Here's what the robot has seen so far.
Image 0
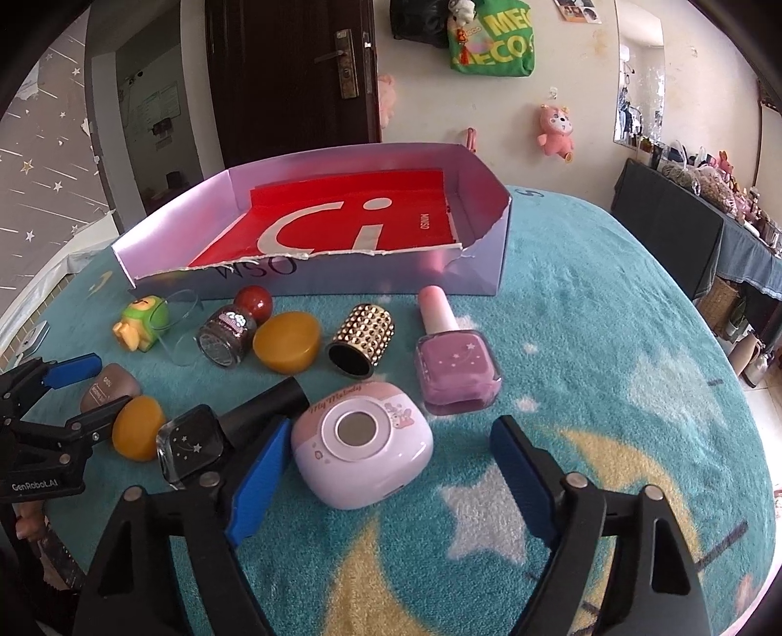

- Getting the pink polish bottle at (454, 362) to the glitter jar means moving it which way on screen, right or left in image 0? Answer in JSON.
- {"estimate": "left"}
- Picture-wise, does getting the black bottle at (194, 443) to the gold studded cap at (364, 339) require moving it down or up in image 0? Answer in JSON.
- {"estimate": "up"}
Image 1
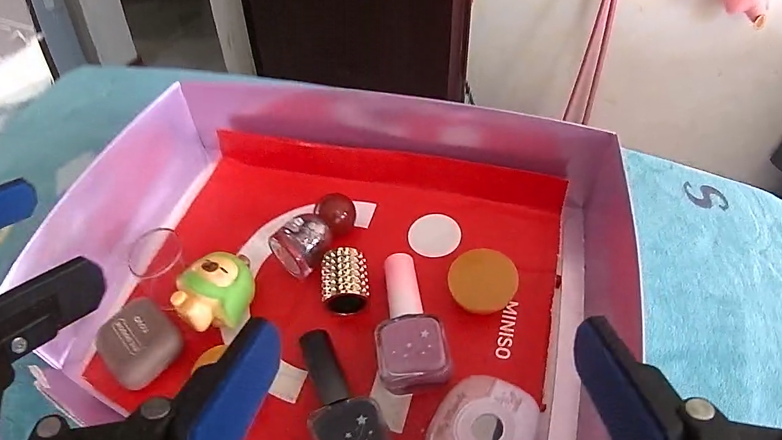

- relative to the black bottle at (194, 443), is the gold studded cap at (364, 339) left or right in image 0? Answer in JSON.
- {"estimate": "right"}
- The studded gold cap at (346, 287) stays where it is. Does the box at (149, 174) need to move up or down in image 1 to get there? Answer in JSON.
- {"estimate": "down"}
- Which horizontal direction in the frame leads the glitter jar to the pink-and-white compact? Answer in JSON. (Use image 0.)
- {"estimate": "right"}
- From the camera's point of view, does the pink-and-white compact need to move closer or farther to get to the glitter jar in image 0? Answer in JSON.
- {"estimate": "farther"}
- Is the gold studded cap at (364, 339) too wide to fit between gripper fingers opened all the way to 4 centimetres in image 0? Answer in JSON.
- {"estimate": false}
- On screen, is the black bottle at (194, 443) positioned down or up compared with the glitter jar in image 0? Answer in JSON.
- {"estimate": "down"}
